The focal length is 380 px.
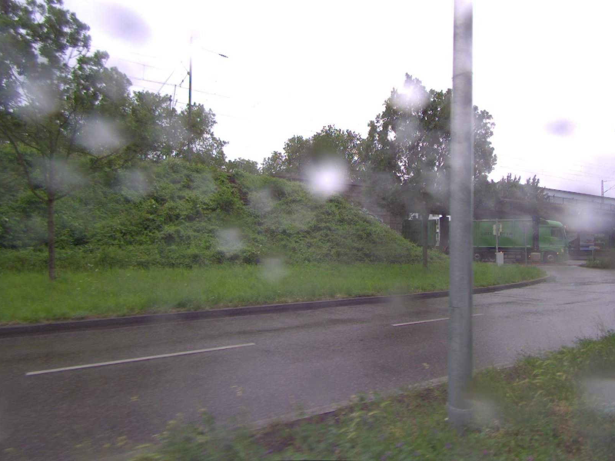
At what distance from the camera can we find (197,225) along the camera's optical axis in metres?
18.5

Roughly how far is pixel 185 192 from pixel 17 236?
8271 mm

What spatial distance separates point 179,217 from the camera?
18.7 m

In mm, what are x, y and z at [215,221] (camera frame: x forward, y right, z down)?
(19493, -4700, -440)

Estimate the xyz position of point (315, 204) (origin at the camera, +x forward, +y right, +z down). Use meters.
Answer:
(24.82, 0.51, -1.64)

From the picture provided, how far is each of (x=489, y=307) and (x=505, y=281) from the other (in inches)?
258

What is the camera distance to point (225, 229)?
1822cm

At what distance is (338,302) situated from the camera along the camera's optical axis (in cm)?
1067

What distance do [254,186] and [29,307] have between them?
678 inches

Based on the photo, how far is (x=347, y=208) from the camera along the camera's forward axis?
1034 inches

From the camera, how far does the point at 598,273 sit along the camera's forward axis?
19.7 meters

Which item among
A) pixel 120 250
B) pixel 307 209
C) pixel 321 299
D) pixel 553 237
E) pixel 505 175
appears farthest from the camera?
pixel 505 175

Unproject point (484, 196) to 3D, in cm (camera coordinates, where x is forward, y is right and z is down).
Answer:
(1614, 765, -139)

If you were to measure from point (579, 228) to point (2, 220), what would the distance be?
67.0 metres

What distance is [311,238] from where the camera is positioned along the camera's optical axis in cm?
2029

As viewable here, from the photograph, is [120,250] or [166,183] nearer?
[120,250]

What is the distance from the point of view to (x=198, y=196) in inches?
829

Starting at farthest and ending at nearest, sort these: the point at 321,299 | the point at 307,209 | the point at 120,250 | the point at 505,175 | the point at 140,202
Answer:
the point at 505,175, the point at 307,209, the point at 140,202, the point at 120,250, the point at 321,299

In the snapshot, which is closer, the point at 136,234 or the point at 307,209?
the point at 136,234

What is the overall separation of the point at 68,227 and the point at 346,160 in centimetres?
6143

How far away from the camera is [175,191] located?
67.1ft

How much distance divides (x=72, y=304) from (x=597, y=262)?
32684 millimetres

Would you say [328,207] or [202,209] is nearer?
[202,209]
